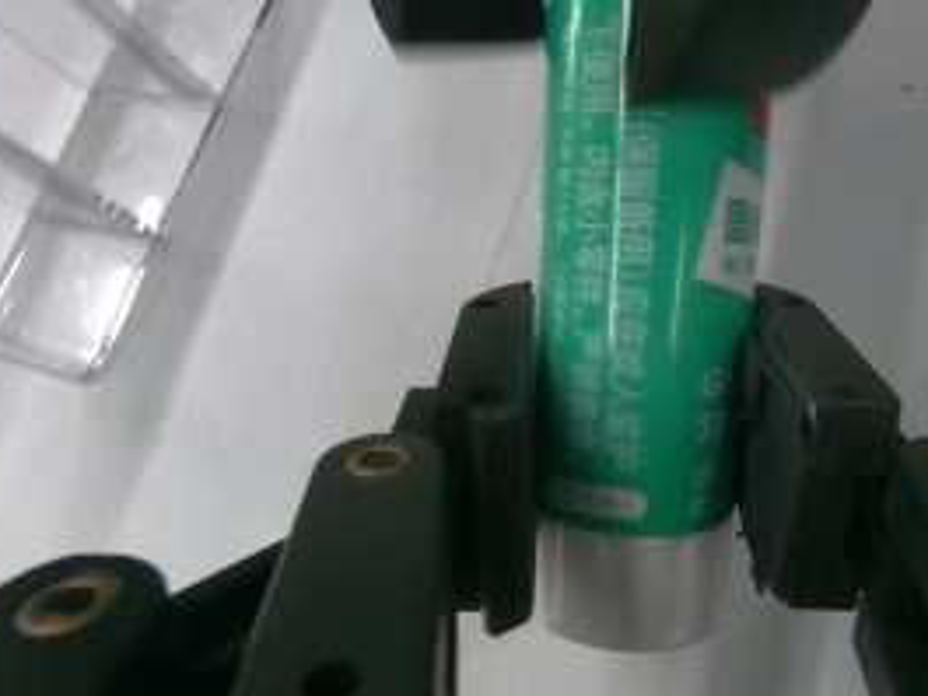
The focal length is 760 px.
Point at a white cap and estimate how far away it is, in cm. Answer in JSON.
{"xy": [632, 589], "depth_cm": 7.7}
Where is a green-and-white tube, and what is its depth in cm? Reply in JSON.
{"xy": [656, 166], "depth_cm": 7.0}
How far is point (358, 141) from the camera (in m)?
0.188
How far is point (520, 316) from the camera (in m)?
0.085
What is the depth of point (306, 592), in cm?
5.0
